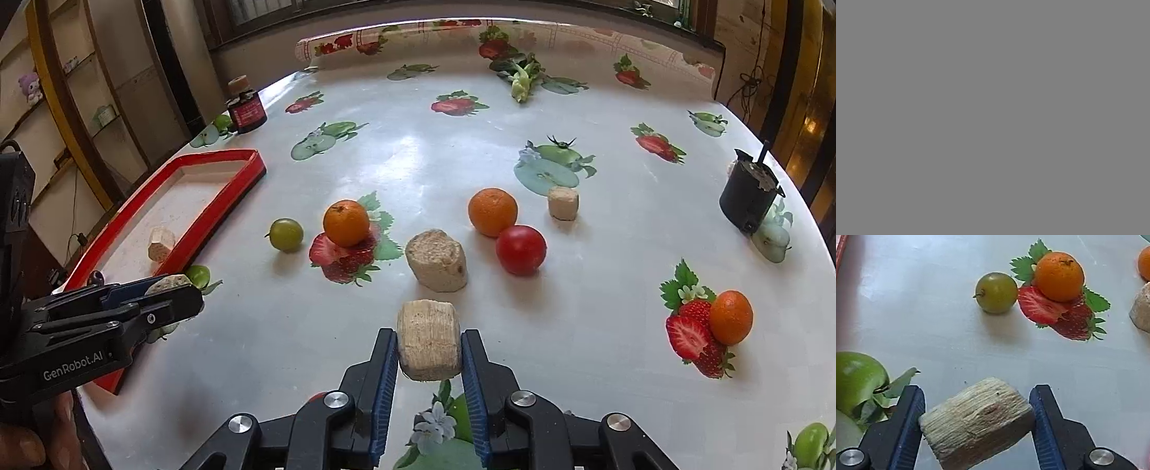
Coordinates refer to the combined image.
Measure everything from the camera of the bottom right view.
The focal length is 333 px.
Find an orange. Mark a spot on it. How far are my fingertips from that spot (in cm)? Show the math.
Where the fingertips would meet: at (974, 395), depth ~ 13.1 cm
Orange: at (1058, 276), depth ~ 21.8 cm
Forward = object depth - fingertip depth = 21.8 - 13.1 = 8.7 cm
Right of the fingertips ~ 5.6 cm
Down from the fingertips ~ -5.6 cm
Straight-line distance = sqrt(forward**2 + right**2 + down**2) = sqrt(8.7**2 + 5.6**2 + (-5.6)**2) = 11.8 cm
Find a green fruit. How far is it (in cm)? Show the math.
Position in the image: (996, 292)
Edges: (990, 315), (1001, 272)
Apparent span = sqrt((1001 - 990)**2 + (315 - 272)**2) = 44 px
Actual span ~ 2.8 cm
Depth = focal length * actual span / apparent span = 333 * 2.8 / 44 = 21.2 cm
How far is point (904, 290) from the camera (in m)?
0.218
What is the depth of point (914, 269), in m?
0.231
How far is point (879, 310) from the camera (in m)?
0.204
